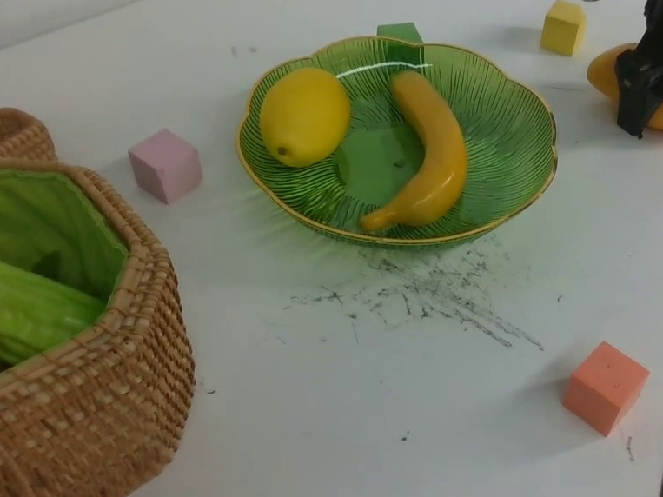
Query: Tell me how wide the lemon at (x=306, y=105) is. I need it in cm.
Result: 7.5
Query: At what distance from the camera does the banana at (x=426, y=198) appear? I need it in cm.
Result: 57.1
